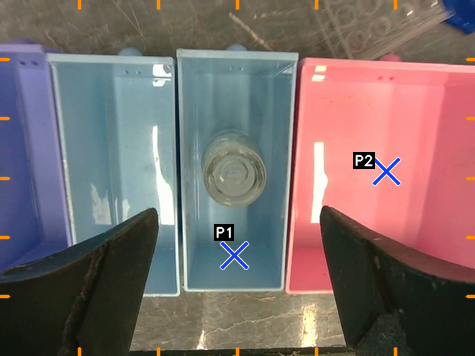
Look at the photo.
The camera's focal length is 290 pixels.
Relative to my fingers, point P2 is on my right.
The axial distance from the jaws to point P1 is 3.4 centimetres.
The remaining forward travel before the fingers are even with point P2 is 9.7 centimetres.
